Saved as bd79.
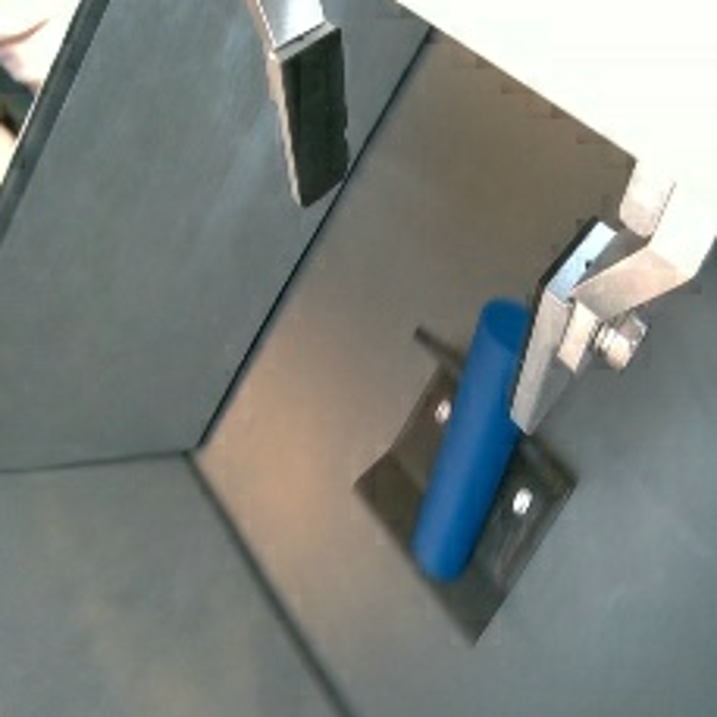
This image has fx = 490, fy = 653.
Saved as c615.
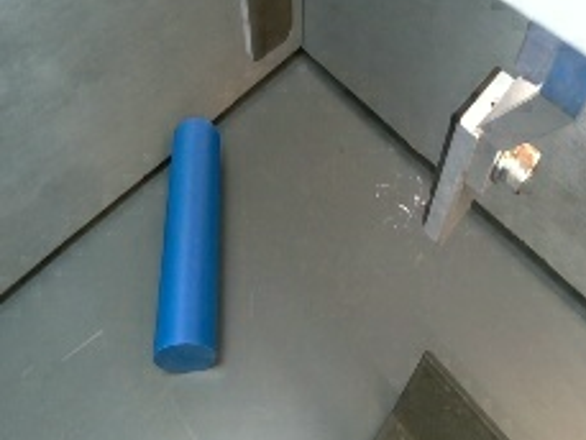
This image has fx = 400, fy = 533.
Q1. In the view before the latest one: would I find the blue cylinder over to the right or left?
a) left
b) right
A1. b

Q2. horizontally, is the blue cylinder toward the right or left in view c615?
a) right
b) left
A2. b

